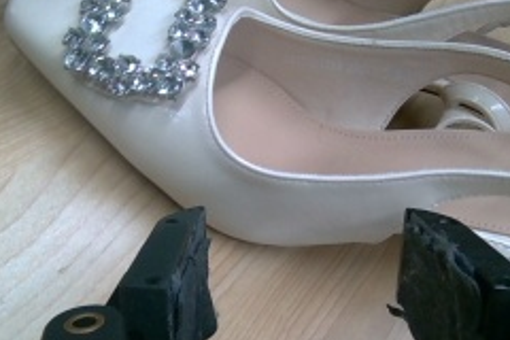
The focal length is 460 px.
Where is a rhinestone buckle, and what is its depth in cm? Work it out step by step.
Location: (117, 75)
Edges: (64, 42), (207, 42)
Apparent size = 207 - 64 = 143 px
Real size ≈ 4.4 cm
Distance = focal length · real size / apparent size = 460 · 4.4 / 143 = 14.2 cm
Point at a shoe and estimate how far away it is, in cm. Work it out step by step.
Location: (270, 147)
Edges: (334, 240), (369, 42)
Apparent size = √((369 - 334)² + (240 - 42)²) = 201 px
Real size ≈ 7.5 cm
Distance = focal length · real size / apparent size = 460 · 7.5 / 201 = 17.2 cm
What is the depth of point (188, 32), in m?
0.146
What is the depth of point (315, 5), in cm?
23.3
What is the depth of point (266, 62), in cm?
18.3
